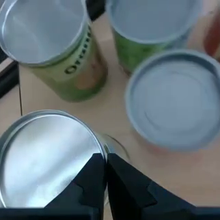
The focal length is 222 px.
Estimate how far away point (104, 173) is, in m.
0.085
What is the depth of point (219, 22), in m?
0.179
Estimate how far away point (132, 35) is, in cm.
15.8
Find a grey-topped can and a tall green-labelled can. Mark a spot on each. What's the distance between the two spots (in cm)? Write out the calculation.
Grey-topped can: at (178, 99), depth ≈ 14.7 cm
Tall green-labelled can: at (51, 41), depth ≈ 15.6 cm
Offset in the image plane ≈ 9.5 cm
Depth offset = 15.6 - 14.7 = 0.9 cm
Straight-line distance = √(offset in the image plane² + depth offset²) = √(9.5² + 0.9²) = 9.5 cm
